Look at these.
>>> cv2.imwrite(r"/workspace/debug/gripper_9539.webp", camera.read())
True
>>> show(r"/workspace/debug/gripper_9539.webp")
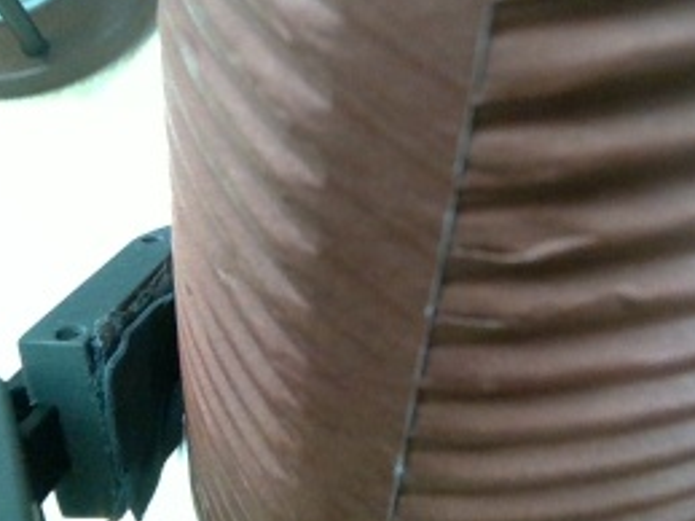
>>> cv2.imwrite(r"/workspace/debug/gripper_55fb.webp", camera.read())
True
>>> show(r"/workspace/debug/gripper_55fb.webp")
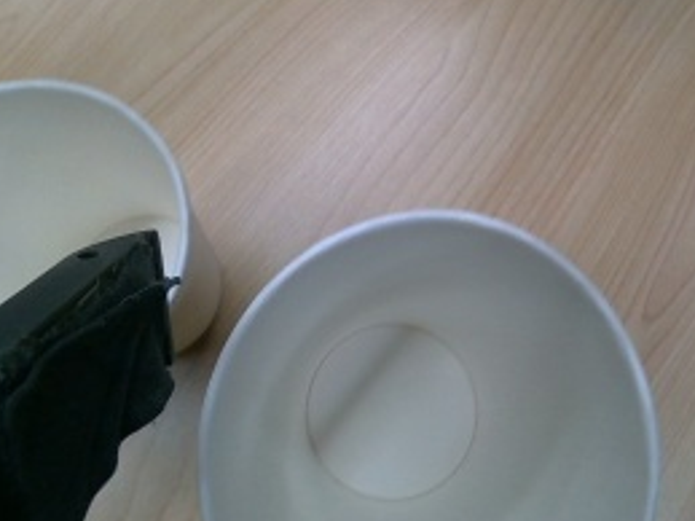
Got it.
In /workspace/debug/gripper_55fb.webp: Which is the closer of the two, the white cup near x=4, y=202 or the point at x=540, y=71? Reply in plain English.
The white cup near x=4, y=202 is closer.
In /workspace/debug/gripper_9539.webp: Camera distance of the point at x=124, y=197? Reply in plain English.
Approximately 19 centimetres.
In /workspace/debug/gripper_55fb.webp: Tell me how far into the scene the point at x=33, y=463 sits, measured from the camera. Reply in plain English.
Approximately 7 centimetres.
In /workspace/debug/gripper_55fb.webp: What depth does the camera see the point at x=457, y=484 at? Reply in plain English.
Roughly 20 centimetres from the viewpoint.
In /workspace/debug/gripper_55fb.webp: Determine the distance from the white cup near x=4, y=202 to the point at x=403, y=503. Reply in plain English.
Estimated: 16 centimetres.
